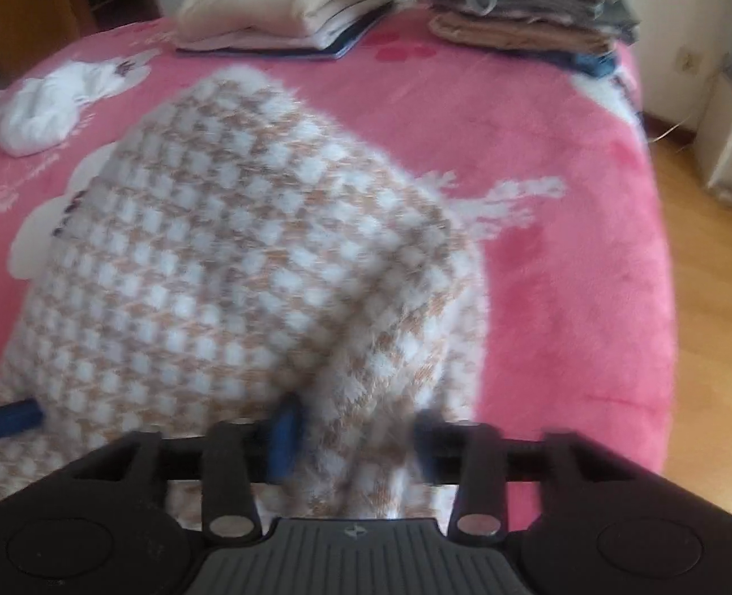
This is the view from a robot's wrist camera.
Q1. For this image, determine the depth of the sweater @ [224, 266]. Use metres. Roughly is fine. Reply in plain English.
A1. Depth: 0.14 meters.

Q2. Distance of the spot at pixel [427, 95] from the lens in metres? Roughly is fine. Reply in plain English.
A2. 0.38 meters.

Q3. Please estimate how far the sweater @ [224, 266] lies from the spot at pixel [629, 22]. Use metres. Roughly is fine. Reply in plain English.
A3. About 0.48 meters apart.

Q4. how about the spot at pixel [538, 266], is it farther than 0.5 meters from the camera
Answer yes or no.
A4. no

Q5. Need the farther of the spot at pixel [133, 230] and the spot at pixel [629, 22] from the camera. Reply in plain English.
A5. The spot at pixel [629, 22] is further.

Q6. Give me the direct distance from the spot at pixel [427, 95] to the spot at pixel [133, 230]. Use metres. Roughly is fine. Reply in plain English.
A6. Approximately 0.33 meters.

